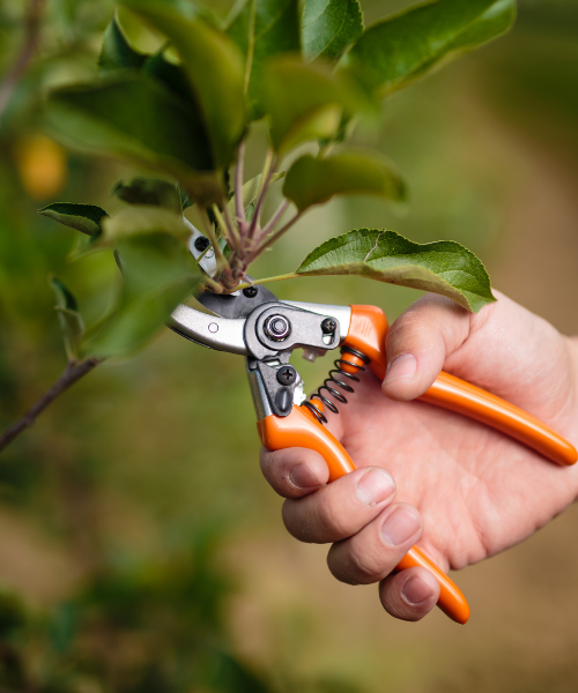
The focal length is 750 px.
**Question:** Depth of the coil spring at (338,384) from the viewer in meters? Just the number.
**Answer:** 0.316

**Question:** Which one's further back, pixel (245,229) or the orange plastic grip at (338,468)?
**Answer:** orange plastic grip at (338,468)

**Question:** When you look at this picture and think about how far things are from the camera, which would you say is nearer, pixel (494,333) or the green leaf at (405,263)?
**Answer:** green leaf at (405,263)

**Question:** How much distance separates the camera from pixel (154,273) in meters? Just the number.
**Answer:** 0.208

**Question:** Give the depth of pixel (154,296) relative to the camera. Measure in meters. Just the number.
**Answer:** 0.204

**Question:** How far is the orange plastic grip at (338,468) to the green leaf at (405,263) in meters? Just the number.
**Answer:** 0.097

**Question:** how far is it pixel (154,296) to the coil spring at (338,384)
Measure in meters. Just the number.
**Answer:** 0.129

